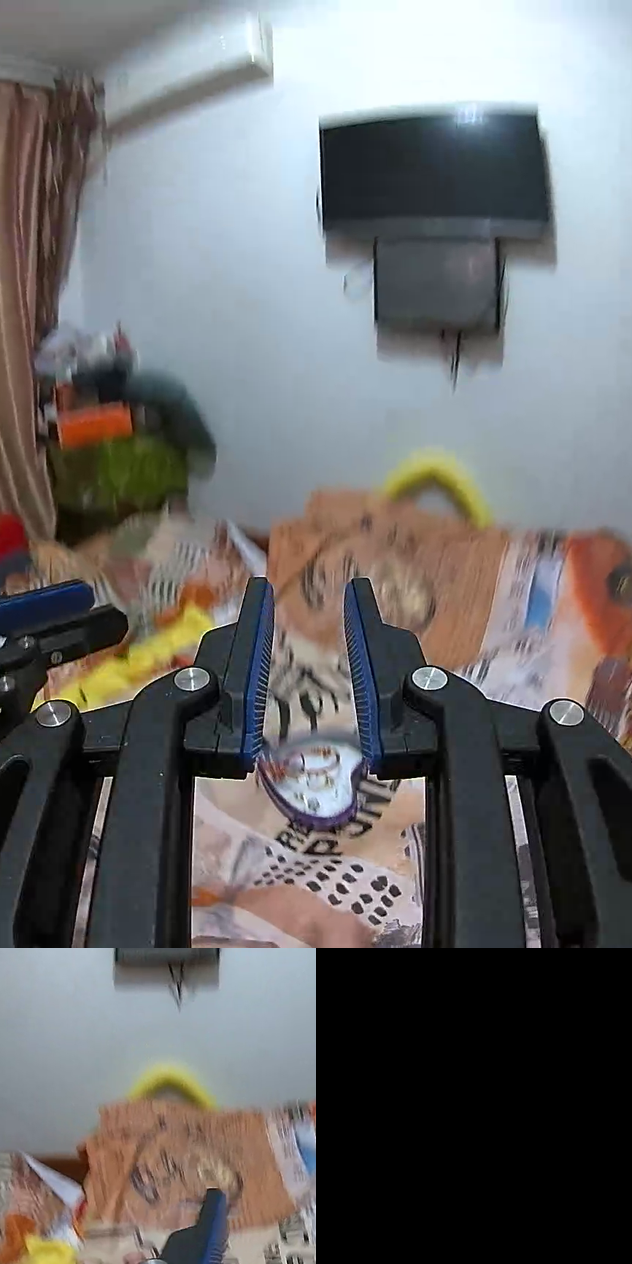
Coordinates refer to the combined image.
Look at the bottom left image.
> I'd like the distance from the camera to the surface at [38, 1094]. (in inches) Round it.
62 in
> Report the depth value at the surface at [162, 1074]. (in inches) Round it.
59 in
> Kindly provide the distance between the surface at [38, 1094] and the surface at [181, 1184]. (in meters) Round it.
1.12 m
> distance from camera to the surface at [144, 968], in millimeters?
1383 mm
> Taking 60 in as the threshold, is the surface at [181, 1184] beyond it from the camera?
no
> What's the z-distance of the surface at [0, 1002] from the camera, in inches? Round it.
57 in
